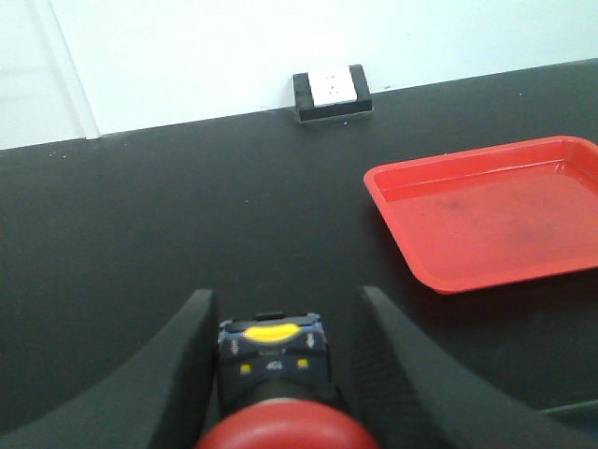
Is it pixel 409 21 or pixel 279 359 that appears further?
pixel 409 21

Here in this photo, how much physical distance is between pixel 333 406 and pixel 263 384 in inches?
0.59

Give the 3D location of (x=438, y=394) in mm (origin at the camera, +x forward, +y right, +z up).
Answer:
(72, 23, -30)

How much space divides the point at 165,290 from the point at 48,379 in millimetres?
147

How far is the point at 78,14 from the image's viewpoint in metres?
0.859

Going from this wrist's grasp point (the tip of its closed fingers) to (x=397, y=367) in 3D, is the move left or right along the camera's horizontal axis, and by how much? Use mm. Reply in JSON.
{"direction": "right", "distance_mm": 19}

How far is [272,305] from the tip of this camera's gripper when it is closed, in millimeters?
400

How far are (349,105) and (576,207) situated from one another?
17.78 inches

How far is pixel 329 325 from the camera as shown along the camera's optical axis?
0.478 metres

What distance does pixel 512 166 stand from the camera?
680 mm

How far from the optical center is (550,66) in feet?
3.299

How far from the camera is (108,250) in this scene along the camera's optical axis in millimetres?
634

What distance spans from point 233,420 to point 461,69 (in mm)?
1046

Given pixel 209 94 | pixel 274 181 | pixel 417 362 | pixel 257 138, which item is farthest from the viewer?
pixel 209 94

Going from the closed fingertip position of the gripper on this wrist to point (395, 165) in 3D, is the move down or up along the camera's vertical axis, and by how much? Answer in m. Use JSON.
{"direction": "up", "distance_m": 0.085}

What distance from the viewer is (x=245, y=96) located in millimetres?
976

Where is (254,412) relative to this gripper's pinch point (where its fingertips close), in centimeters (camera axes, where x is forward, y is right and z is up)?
(-3.6, -0.7, -0.8)

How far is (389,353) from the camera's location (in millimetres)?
89

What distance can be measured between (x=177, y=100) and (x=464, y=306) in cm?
71.2

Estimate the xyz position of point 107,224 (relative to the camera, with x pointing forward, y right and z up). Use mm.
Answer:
(688, -269, -31)

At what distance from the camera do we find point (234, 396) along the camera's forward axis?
0.322 feet

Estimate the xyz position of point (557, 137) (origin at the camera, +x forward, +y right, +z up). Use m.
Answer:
(0.685, 0.394, 0.095)

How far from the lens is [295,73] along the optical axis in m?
0.962

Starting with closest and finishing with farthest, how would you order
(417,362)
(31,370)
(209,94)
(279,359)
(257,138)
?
1. (417,362)
2. (279,359)
3. (31,370)
4. (257,138)
5. (209,94)

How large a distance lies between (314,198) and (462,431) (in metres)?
0.621

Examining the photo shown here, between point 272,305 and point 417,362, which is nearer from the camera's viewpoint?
point 417,362

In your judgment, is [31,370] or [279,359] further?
[31,370]
